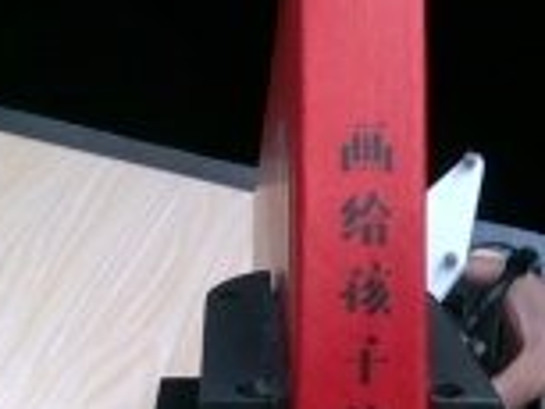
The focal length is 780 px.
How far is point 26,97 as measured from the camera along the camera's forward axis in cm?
148.1

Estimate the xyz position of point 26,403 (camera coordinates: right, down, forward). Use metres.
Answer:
(-0.142, 0.115, 0.433)

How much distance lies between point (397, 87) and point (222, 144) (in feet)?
4.07

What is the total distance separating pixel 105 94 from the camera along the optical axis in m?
1.40

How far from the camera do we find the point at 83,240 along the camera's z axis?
1.886 ft

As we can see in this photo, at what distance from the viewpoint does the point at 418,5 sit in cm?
7.6

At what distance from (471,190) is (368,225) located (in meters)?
0.30

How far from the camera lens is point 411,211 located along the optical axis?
72mm

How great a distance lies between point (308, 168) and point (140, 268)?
496mm

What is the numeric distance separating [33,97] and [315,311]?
149.2 cm

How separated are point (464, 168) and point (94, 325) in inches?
10.36

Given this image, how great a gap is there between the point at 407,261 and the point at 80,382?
41.6 cm

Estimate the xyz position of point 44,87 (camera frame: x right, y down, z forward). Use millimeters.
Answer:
(-425, -216, 1454)

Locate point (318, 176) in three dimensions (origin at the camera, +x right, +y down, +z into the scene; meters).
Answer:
(0.004, -0.002, 0.072)

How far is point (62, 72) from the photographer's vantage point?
1421 millimetres

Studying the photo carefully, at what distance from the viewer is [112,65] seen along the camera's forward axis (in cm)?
136.6

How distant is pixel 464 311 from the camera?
36.6 centimetres

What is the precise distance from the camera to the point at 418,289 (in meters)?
0.07
